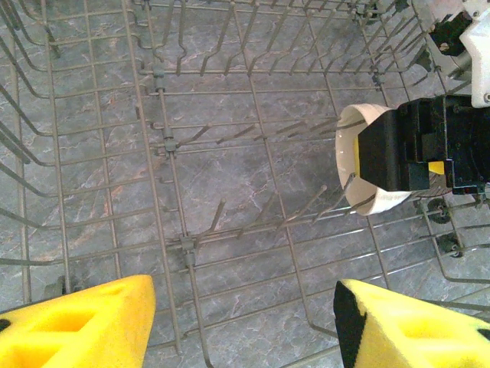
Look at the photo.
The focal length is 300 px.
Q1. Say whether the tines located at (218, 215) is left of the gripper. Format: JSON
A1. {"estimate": true}

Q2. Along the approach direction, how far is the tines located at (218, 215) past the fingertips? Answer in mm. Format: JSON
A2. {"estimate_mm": 215}

